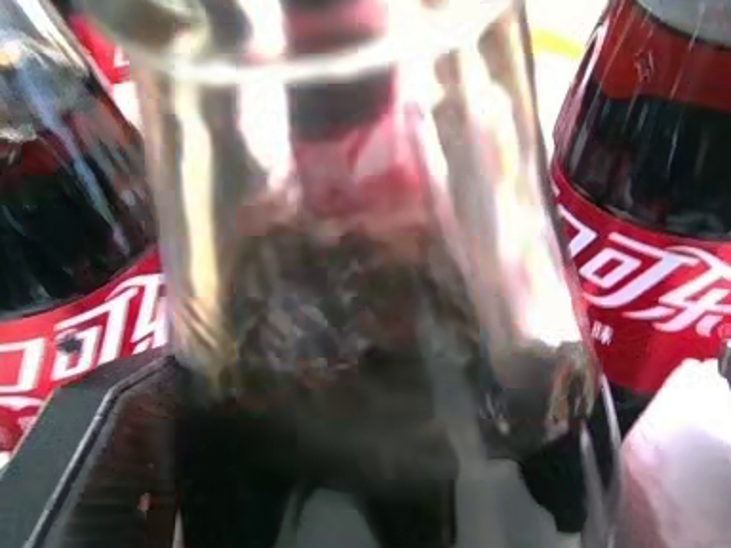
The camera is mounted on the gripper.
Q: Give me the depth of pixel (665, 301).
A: 11.8 cm or so.
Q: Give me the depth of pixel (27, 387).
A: 11.5 cm or so.
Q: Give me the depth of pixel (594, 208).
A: 12.0 cm or so.
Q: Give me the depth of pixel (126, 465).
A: 7.3 cm or so.
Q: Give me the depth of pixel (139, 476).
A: 7.5 cm or so.
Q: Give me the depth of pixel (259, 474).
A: 6.8 cm or so.
